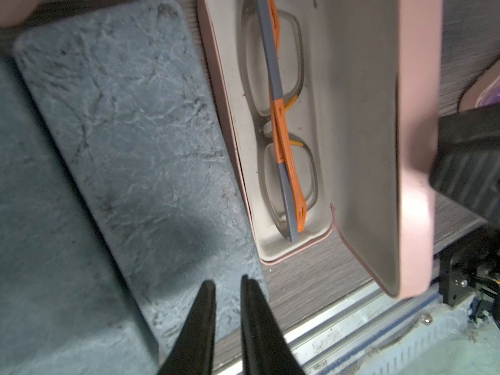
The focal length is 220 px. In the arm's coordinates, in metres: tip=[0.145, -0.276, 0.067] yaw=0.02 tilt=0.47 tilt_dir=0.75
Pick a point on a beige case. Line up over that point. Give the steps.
Beige case: at (379, 21)
Where the gripper would land: (212, 270)
Offset right in the image ~ 0.053 m
Offset up in the image ~ 0.101 m
Image right, in the arm's axes = (cos(yaw), sin(yaw)) = (cos(0.02), sin(0.02)) = (1.000, 0.020)
Image up, in the arm's axes = (-sin(yaw), cos(yaw)) = (-0.020, 1.000)
Move = offset right * image right + offset up * image up = 0.053 * (1.000, 0.020) + 0.101 * (-0.020, 1.000) = (0.051, 0.102) m
Goal = tip + move = (0.145, -0.276) + (0.051, 0.102) = (0.196, -0.174) m
Distance to move = sqrt(0.051**2 + 0.102**2) = 0.114 m
Lined up already (within 0.02 m)? 0.114 >= 0.02, so no
